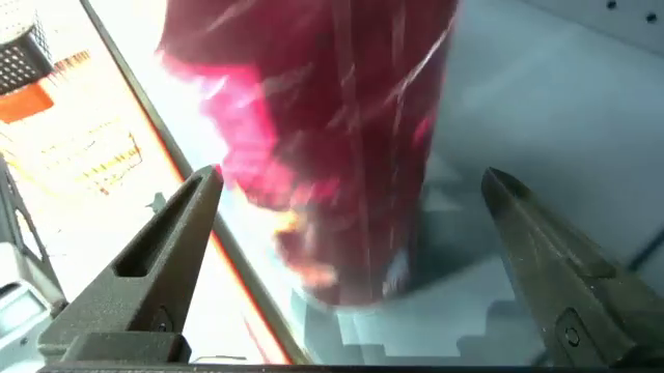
<question>What's the camera's distance to the spot at x=506, y=347?
a: 15.5cm b: 5.5cm c: 25.9cm d: 9.2cm</question>
<answer>a</answer>
<question>Give me the range from the camera to the spot at x=538, y=359.
a: 15.1cm b: 7.0cm</question>
<answer>a</answer>
<question>Going by depth from the camera, is the spot at x=608, y=311 the nearer one relative to the spot at x=151, y=66?
a: Yes b: No</question>
<answer>a</answer>
